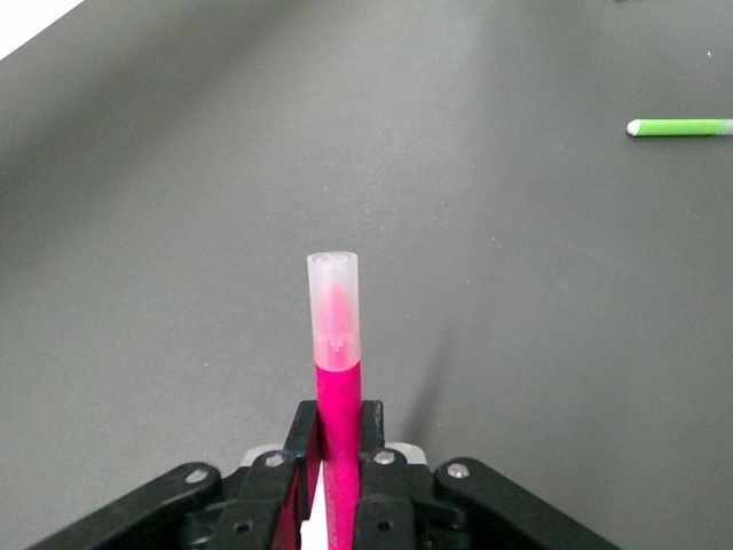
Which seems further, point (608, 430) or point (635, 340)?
point (635, 340)

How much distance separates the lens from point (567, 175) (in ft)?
1.404

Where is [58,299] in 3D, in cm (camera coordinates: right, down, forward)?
(-23.9, 1.5, 33.8)

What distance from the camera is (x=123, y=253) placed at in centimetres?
35.9

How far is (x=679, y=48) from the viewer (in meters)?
0.531

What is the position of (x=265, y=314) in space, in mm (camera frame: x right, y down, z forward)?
(-81, 27, 344)

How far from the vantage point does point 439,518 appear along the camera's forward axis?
107 mm

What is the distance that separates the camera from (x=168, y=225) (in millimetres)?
374

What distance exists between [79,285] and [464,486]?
1.143ft

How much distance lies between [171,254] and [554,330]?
1.037 ft

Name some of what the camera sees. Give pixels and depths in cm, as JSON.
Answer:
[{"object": "pink marker", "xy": [335, 367], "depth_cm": 14.2}]

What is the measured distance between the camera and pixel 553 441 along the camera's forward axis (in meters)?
0.314

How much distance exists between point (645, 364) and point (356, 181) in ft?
0.931

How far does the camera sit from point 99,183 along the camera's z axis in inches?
15.27

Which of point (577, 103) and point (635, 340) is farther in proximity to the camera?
point (577, 103)

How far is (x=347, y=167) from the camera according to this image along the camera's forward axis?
1.359 feet

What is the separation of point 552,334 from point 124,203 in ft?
1.230
